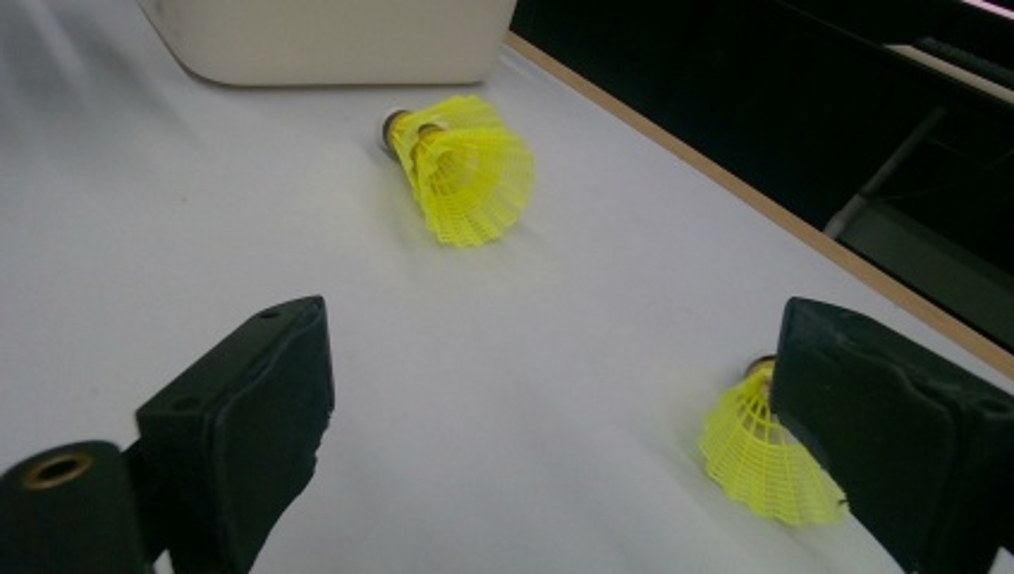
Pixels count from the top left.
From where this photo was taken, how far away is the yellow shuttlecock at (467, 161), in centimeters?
Somewhere near 29.4 cm.
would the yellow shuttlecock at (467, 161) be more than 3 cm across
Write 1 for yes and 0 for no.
1
